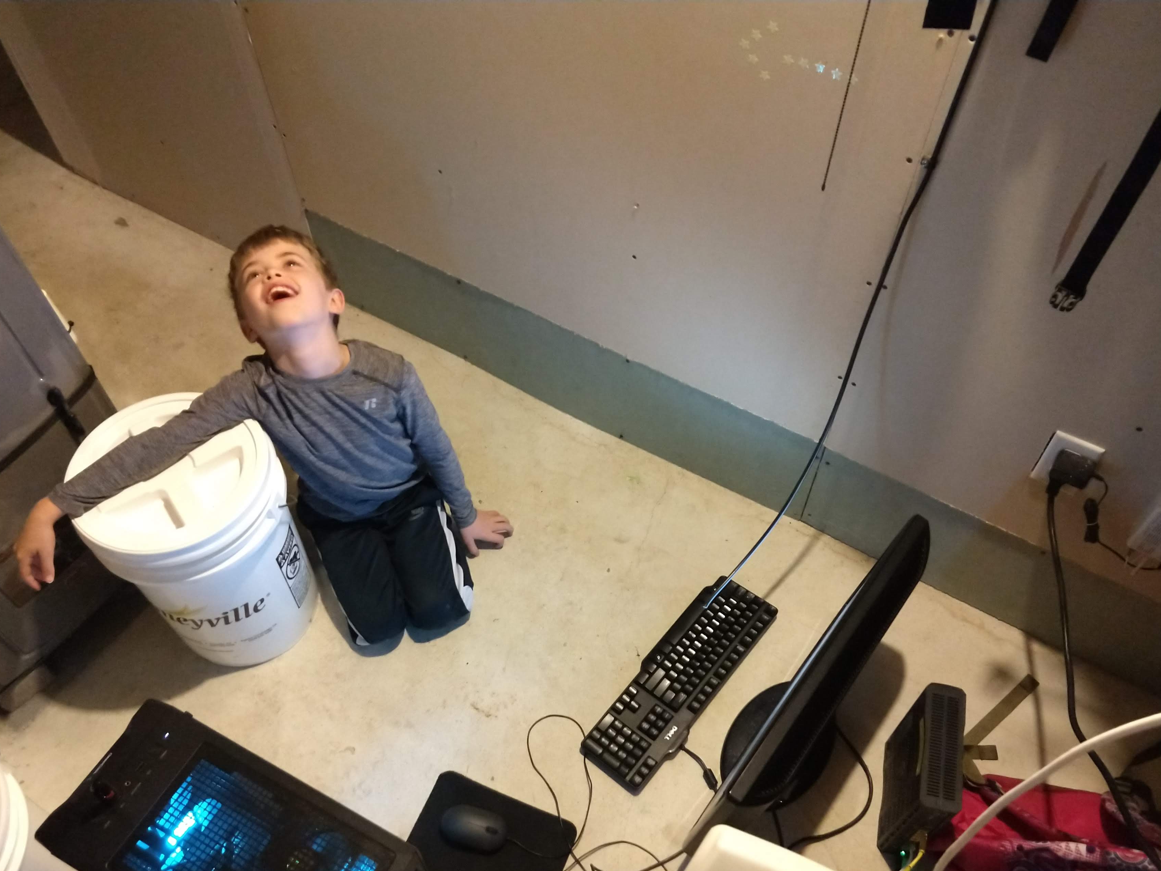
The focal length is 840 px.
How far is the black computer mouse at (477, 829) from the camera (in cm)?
132.0
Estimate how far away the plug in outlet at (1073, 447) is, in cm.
123.7
